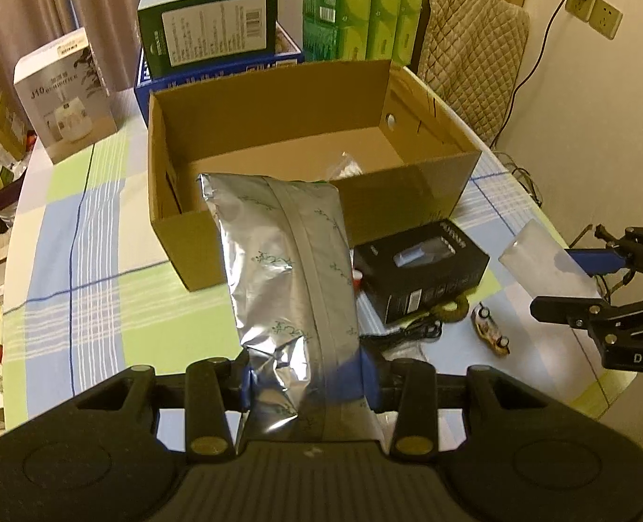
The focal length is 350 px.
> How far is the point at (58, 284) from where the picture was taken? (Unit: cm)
The depth is 35.3 cm.
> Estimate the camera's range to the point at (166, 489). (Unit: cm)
It's about 4.5 cm away.
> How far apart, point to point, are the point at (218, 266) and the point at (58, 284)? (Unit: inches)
Around 9.1 in.
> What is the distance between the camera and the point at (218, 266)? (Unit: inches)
It's about 13.6 in away.
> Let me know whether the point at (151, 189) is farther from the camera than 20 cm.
yes
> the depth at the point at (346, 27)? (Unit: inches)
Somewhere near 19.3 in.
